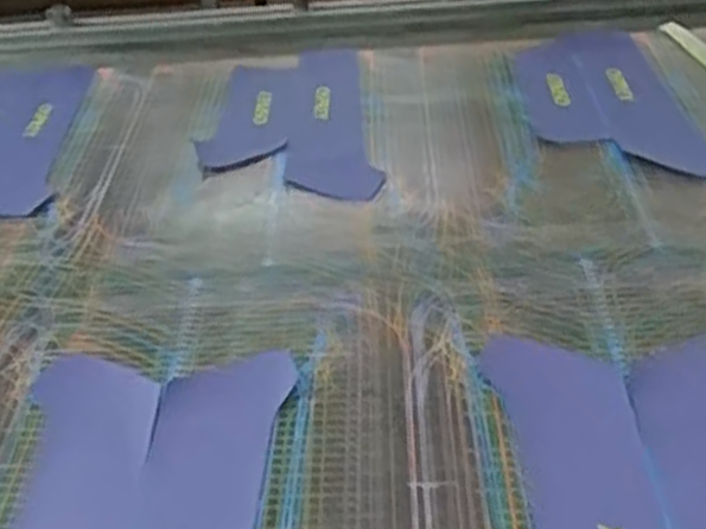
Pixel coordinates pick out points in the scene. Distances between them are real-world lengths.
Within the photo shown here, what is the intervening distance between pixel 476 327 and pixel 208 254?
270 mm

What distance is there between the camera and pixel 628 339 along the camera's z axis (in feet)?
2.510

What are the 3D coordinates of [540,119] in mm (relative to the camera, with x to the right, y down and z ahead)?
(213, -165, 1032)

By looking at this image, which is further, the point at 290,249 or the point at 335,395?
the point at 290,249

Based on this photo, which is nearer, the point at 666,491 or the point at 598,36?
the point at 666,491

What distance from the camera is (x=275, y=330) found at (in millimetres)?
791

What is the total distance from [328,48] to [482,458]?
2.241ft

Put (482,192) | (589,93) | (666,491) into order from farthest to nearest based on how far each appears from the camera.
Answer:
(589,93) → (482,192) → (666,491)

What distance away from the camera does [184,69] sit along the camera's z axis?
1.164m

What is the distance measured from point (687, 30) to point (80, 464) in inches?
36.48

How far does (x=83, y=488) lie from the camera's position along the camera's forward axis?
2.226 ft

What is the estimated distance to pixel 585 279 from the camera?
822 mm

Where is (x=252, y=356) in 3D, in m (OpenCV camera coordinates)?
(-0.087, 0.079, 0.774)

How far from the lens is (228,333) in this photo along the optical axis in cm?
79.9

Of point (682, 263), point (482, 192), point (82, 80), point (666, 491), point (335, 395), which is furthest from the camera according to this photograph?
point (82, 80)

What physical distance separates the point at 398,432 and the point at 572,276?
0.238 meters

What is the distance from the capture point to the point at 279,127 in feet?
3.464

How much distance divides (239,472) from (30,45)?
3.083 feet

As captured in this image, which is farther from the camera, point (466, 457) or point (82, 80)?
point (82, 80)

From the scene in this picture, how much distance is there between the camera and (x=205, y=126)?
1.066m

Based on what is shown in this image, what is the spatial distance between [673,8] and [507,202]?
49.3cm

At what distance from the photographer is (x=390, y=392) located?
0.735 meters

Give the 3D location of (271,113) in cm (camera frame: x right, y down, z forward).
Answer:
(-9.8, -18.1, 107.6)
